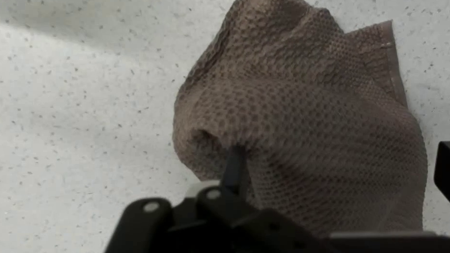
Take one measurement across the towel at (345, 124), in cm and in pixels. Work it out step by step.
Actual size ~ 17.4 cm
Endpoints: (195, 63), (426, 158)
Size in the image = sqrt((426 - 195)**2 + (158 - 63)**2) = 250 px
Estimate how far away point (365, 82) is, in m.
0.25
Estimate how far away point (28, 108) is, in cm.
26.2
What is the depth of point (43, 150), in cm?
27.5
